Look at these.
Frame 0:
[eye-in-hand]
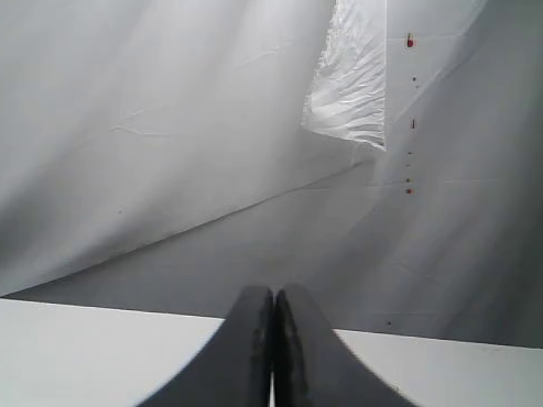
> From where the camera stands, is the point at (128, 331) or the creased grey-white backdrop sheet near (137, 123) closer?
the point at (128, 331)
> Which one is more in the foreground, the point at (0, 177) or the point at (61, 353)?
the point at (61, 353)
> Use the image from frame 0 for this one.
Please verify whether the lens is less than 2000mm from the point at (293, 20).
yep
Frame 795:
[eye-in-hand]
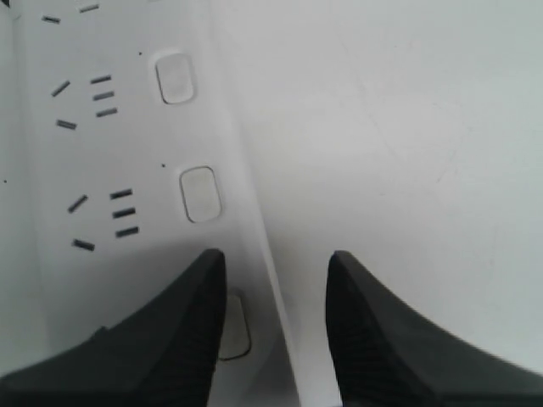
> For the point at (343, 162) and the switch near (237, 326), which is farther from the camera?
the point at (343, 162)
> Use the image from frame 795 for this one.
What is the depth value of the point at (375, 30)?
approximately 166mm
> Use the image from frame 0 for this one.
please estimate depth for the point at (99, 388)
approximately 561mm
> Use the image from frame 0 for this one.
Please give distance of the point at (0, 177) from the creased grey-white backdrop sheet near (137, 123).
approximately 278mm
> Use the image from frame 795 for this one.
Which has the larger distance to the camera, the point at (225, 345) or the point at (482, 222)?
the point at (482, 222)
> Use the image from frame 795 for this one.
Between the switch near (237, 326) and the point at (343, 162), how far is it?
approximately 71mm
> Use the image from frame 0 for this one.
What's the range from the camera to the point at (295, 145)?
approximately 919mm
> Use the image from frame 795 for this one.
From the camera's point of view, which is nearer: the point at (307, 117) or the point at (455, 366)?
the point at (455, 366)
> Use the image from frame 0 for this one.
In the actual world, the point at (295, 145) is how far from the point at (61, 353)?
approximately 487mm
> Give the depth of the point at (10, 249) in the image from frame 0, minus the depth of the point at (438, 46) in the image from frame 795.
856mm
